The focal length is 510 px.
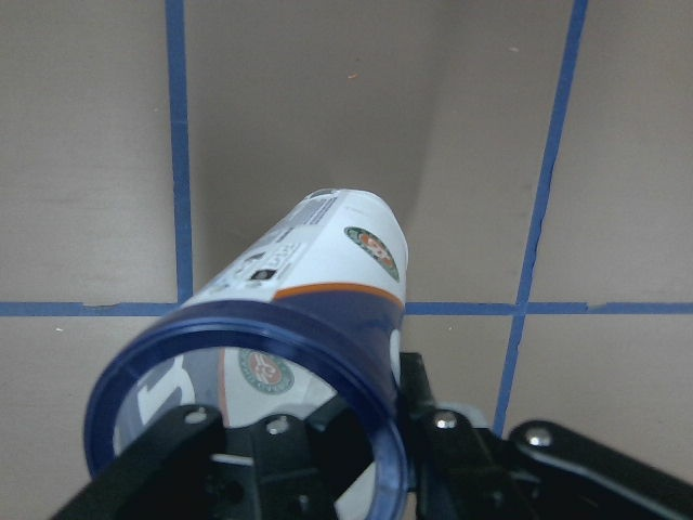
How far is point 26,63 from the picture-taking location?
0.274 m

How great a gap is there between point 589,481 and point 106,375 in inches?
4.36

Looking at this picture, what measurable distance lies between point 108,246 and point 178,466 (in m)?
0.252

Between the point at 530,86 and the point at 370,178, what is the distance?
11.8 centimetres

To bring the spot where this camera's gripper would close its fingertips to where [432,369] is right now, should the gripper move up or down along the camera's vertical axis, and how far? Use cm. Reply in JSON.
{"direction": "down", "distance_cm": 4.6}

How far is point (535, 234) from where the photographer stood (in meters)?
0.359

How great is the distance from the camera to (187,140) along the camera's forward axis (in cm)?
30.1

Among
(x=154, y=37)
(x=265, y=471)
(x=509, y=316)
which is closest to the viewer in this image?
(x=265, y=471)

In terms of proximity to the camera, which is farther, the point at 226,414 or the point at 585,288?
the point at 585,288

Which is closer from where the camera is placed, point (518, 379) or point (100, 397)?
point (100, 397)

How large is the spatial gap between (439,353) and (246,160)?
196 millimetres

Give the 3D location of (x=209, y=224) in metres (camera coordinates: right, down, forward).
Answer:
(-0.092, -0.021, 0.319)

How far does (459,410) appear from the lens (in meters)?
0.118

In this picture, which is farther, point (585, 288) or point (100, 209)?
point (585, 288)

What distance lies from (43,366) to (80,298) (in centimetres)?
5.6

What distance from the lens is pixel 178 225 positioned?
12.46 inches

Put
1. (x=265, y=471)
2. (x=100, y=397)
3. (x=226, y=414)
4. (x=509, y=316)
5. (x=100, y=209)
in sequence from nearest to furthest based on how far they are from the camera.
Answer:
(x=265, y=471)
(x=100, y=397)
(x=226, y=414)
(x=100, y=209)
(x=509, y=316)

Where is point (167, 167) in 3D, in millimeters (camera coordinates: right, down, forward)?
(-113, -55, 304)

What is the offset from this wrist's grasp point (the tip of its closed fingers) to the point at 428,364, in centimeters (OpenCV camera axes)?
(4.3, 4.1, 22.1)

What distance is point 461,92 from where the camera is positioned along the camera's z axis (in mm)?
318

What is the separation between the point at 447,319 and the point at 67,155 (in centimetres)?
26.8

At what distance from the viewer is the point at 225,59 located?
11.42 inches

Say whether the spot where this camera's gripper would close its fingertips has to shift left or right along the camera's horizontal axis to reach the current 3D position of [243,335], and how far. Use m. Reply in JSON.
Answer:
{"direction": "left", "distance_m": 0.037}

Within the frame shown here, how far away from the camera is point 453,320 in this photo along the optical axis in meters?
0.371

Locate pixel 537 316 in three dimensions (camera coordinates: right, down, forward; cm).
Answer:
(13.8, 4.4, 38.3)

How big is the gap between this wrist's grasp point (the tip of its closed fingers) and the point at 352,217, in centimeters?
9.1

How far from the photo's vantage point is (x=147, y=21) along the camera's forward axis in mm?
277
